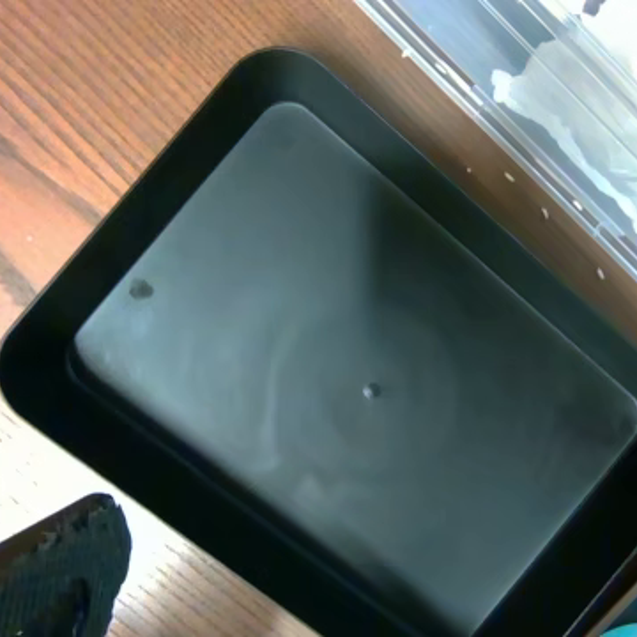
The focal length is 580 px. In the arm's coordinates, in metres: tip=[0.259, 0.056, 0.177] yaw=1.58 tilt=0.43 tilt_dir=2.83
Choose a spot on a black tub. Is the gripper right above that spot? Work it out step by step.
Black tub: pixel (303, 353)
Going straight down, the gripper lands at: (332, 369)
Error right in the picture ≈ -0.014 m
Error up in the picture ≈ 0.008 m
Picture right, in the arm's axes = (cos(yaw), sin(yaw)) = (cos(1.58), sin(1.58)) = (-0.009, 1.000)
Picture up, in the arm's axes = (-sin(yaw), cos(yaw)) = (-1.000, -0.009)
Move = error right * picture right + error up * picture up = -0.014 * (-0.009, 1.000) + 0.008 * (-1.000, -0.009) = (-0.008, -0.014) m
Target = tip + move = (0.259, 0.056) + (-0.008, -0.014) = (0.251, 0.042) m
Distance to move = sqrt((-0.008)^2 + (-0.014)^2) = 0.016 m
Lined up (within 0.02 m)? 0.016 < 0.02, so yes
